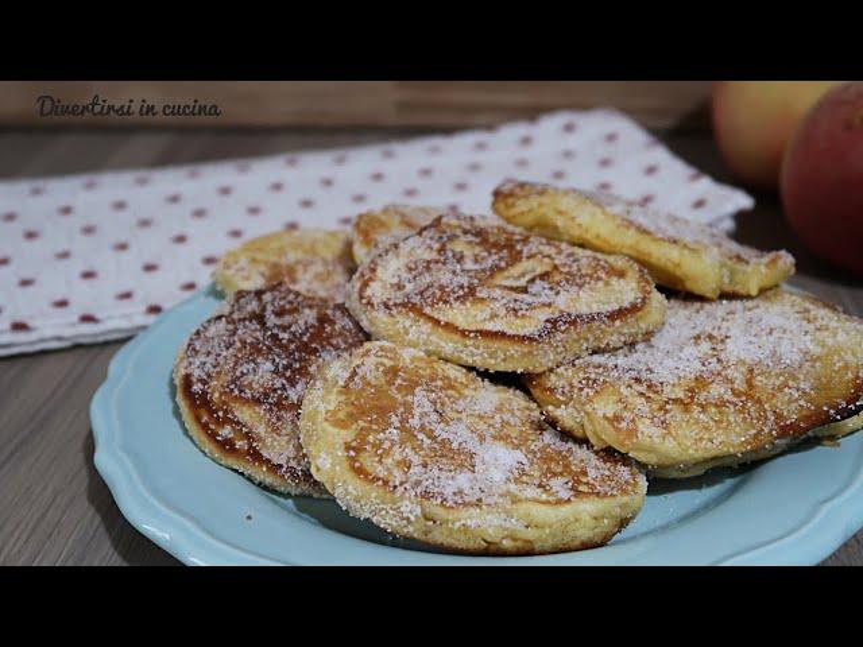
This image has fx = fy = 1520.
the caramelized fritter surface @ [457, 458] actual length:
3.5 inches
